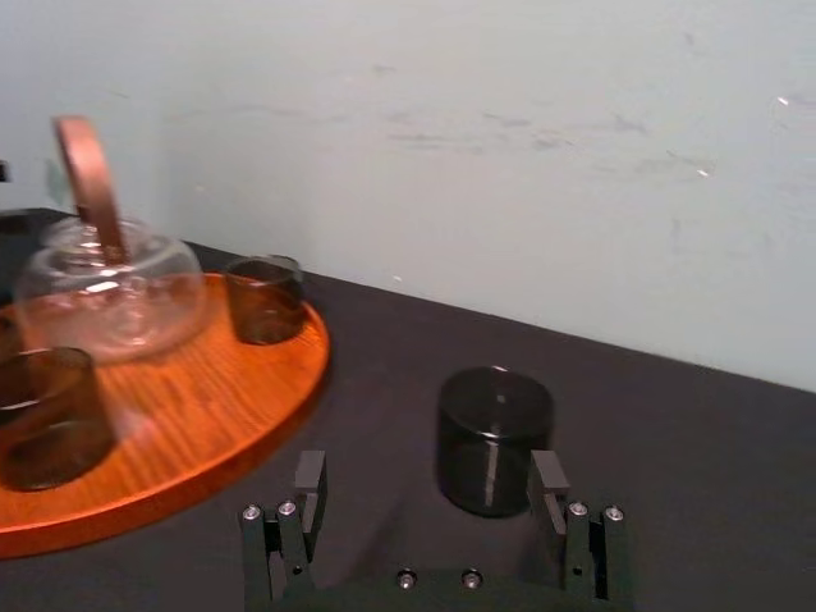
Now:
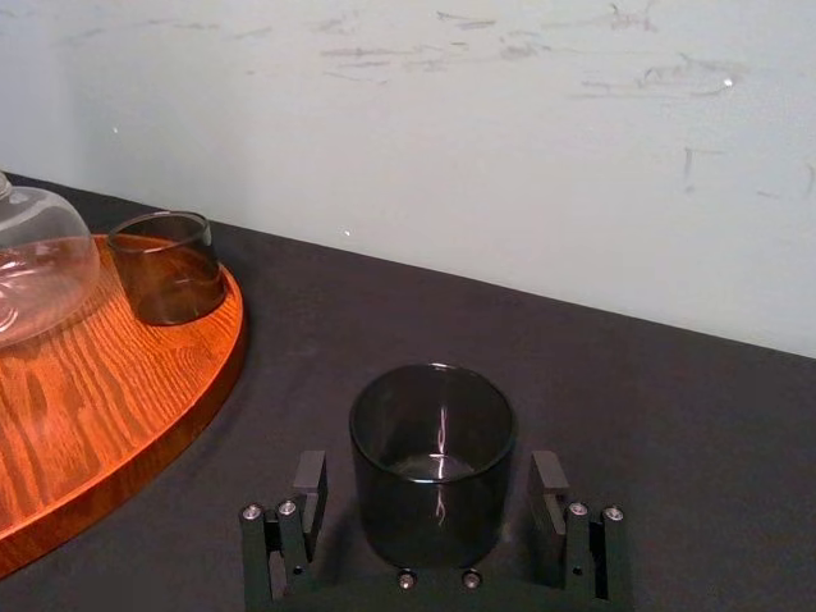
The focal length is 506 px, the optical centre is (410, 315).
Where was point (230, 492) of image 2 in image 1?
[334, 462]
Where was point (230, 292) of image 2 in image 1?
[310, 321]
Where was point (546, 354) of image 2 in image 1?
[567, 374]
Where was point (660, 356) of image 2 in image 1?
[657, 378]
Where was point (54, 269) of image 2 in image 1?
[174, 298]
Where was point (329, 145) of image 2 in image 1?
[389, 207]
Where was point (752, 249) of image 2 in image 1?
[727, 296]
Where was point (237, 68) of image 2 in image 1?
[317, 145]
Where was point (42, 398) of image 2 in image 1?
[178, 393]
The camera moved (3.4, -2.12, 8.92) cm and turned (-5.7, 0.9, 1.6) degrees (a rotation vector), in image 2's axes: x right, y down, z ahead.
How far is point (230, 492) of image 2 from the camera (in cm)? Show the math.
Match in image 1: (334, 462)
Lens distortion: small
With the camera's turn undone = (334, 462) rotated by (5.7, -0.9, -1.6) degrees = (331, 411)
Shift in x = 331 - 230 = 101 px
Pixels from centre = 331 - 410 = -79 px
Depth = (focal length * move right - pixels from centre * move ahead) / shift = (506 * 3.4 - (-79) * 8.92) / 101 = (1720.4 - (-704.68)) / 101 = 2425.08 / 101 = 24.0 cm
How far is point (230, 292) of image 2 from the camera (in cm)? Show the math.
Match in image 1: (310, 321)
Lens distortion: small
With the camera's turn undone = (310, 321) rotated by (5.7, -0.9, -1.6) degrees = (301, 273)
Shift in x = 301 - 230 = 71 px
Pixels from centre = 301 - 410 = -109 px
Depth = (focal length * move right - pixels from centre * move ahead) / shift = (506 * 3.4 - (-109) * 8.92) / 71 = (1720.4 - (-972.28)) / 71 = 2692.68 / 71 = 37.9 cm
